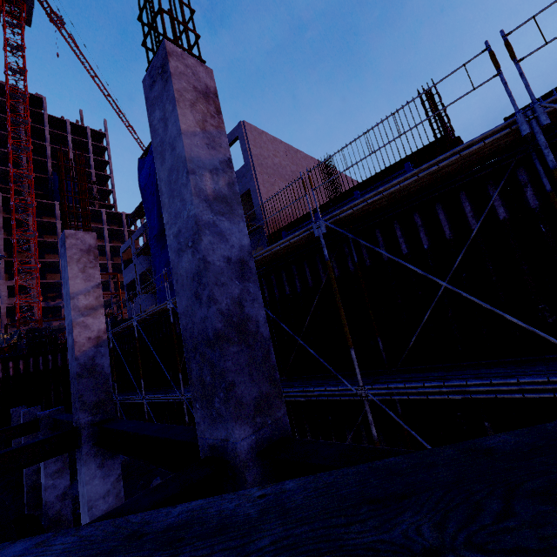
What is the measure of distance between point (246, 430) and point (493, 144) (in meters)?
6.15

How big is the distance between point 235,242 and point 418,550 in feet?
8.02

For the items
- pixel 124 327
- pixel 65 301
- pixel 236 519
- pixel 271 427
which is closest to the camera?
pixel 236 519

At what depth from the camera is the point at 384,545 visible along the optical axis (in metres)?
1.08

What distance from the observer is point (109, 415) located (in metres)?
5.77

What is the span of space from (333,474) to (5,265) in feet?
223

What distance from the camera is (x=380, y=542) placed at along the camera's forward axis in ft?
3.60

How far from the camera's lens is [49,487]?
8.32m

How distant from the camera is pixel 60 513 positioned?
8336mm

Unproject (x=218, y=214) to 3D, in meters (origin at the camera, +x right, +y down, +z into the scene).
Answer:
(-0.59, -0.64, 2.77)

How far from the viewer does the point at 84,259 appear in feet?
20.6

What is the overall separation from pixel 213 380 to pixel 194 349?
0.37 metres

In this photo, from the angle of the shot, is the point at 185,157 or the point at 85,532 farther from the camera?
the point at 185,157

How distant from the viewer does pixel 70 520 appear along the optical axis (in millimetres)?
8445

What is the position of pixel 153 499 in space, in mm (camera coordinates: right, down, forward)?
(-859, 1517, 1915)

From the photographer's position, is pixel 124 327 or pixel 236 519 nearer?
pixel 236 519

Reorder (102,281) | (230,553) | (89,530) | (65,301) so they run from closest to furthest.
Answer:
(230,553), (89,530), (65,301), (102,281)

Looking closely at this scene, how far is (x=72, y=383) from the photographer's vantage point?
229 inches

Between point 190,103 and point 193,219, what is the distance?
4.45 feet

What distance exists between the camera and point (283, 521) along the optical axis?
4.42 ft

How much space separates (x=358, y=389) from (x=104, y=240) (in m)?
66.4

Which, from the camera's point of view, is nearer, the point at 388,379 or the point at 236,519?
the point at 236,519

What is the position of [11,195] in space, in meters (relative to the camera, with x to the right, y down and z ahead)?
(-41.01, -12.78, 42.81)
